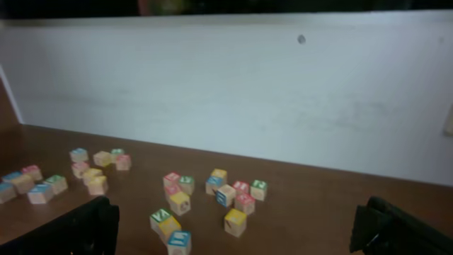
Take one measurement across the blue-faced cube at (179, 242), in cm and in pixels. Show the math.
Physical span ≈ 3.6 cm
Edges: (168, 242), (190, 242)
Apparent span = 190 - 168 = 22 px
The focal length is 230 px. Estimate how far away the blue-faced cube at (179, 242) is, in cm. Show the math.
Depth = focal length * physical span / apparent span = 230 * 3.6 / 22 = 37.6 cm
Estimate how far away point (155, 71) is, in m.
0.686
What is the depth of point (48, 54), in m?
0.777
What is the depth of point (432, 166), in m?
0.563
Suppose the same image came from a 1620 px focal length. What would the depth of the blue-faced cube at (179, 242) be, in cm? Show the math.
Depth = focal length * physical span / apparent span = 1620 * 3.6 / 22 = 265.1 cm
